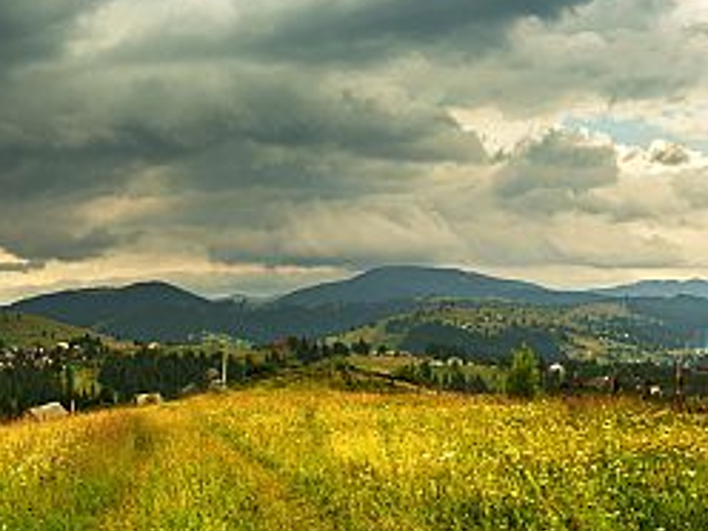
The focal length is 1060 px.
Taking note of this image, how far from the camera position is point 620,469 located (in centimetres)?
1562

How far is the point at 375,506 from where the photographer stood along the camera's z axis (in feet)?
51.4

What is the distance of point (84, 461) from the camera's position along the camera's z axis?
24.2 m

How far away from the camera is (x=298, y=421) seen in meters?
32.1

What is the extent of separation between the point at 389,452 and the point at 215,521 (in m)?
5.38

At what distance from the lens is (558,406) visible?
33338mm

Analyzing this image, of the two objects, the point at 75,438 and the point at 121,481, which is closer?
the point at 121,481

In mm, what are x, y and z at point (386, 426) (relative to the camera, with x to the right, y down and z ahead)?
(903, 4050, 27177)

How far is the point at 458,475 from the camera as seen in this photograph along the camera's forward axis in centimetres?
1689

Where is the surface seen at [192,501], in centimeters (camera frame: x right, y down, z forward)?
(-254, 379, 1790)

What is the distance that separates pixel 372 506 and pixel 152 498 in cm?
450

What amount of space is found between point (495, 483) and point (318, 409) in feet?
71.1

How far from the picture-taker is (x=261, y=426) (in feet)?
103

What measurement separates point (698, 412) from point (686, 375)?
7.49 meters

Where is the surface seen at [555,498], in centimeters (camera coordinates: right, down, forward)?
(272, 310, 1430)

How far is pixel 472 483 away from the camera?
15.9m

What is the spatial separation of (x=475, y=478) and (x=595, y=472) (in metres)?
1.85

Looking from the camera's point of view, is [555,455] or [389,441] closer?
[555,455]

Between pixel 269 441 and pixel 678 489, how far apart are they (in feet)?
45.9

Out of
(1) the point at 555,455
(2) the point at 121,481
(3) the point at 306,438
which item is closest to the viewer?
(1) the point at 555,455

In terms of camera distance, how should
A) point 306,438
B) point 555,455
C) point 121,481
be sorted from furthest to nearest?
point 306,438, point 121,481, point 555,455

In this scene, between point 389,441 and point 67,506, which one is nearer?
point 67,506

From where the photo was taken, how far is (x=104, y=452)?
87.7ft
